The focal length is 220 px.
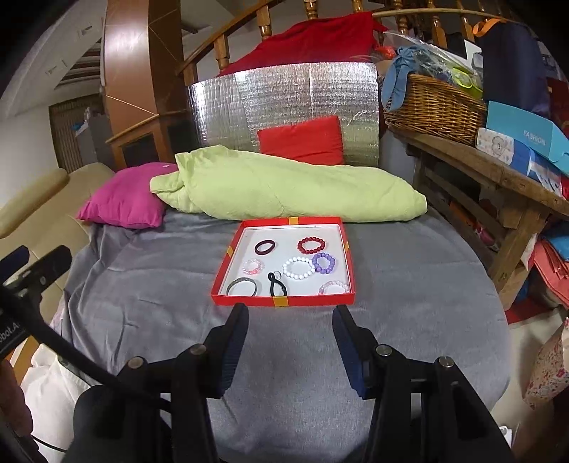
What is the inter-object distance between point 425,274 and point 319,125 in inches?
33.68

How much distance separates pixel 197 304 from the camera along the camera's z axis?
41.2 centimetres

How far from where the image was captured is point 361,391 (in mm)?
69

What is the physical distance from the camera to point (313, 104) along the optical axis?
906 millimetres

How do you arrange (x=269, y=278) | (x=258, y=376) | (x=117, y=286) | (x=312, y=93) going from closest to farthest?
1. (x=258, y=376)
2. (x=269, y=278)
3. (x=117, y=286)
4. (x=312, y=93)

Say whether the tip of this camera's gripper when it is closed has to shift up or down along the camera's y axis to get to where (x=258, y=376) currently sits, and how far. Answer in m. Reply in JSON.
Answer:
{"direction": "down", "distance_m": 0.152}

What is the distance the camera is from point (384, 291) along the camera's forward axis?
390mm

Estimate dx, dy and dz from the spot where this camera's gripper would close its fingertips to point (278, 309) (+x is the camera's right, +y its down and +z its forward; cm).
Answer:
(-2.0, 6.9, 25.4)

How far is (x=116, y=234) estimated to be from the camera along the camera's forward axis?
0.639m

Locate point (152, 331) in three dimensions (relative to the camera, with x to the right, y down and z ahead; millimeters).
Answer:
(-276, 162, 358)

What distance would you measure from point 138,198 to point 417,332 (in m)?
0.890

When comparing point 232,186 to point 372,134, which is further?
point 372,134

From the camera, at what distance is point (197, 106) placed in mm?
933

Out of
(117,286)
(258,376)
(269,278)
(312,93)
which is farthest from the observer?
(312,93)

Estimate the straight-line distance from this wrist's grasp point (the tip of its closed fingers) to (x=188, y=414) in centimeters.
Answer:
8.9

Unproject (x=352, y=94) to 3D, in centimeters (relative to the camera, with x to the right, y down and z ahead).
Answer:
(30.8, -75.8, 83.1)

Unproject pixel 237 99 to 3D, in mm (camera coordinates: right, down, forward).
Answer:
(-268, -780, 913)

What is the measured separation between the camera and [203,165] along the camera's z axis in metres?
0.645

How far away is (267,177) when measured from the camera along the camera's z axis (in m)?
0.577

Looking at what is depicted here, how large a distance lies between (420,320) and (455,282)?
151 mm

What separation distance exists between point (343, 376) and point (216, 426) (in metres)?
0.202

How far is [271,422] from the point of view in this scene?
0.231 meters

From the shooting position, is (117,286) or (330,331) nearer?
(330,331)

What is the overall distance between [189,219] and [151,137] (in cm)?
62.3

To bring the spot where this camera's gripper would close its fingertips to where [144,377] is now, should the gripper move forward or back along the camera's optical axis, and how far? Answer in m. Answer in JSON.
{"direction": "back", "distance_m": 0.072}

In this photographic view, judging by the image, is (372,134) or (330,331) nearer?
(330,331)

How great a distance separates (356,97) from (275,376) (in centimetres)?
113.7
